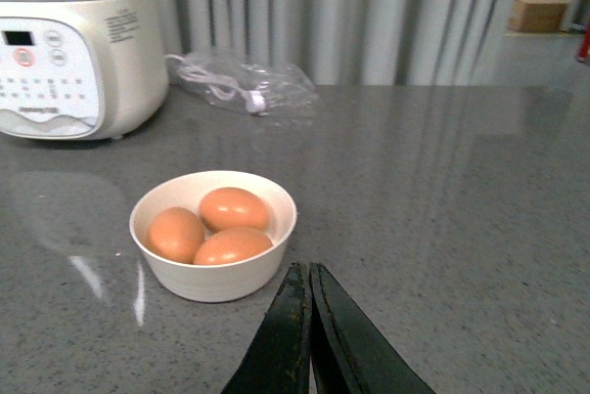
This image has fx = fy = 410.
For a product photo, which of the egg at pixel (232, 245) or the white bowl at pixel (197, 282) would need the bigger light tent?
the white bowl
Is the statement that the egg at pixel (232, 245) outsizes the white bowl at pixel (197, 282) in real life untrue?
yes
